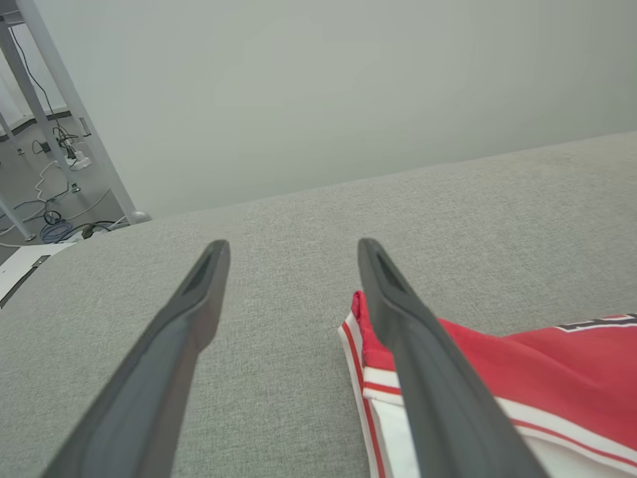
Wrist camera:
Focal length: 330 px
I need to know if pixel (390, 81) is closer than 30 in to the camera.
yes
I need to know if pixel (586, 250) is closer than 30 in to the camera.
yes
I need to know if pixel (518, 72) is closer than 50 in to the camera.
yes
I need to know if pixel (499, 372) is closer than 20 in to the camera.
yes
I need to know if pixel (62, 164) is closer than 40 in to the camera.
no
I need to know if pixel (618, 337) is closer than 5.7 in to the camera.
no
